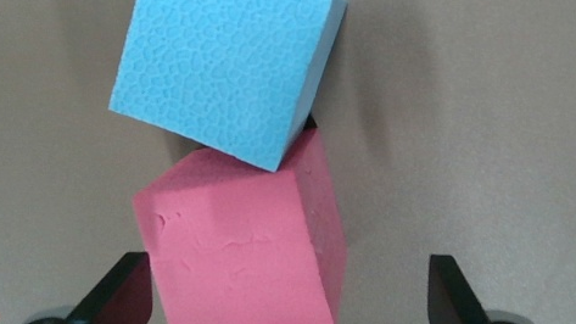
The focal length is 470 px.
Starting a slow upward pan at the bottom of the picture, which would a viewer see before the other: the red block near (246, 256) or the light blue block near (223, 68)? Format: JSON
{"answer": "the red block"}
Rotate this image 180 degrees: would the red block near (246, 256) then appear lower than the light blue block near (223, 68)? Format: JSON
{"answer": "no"}
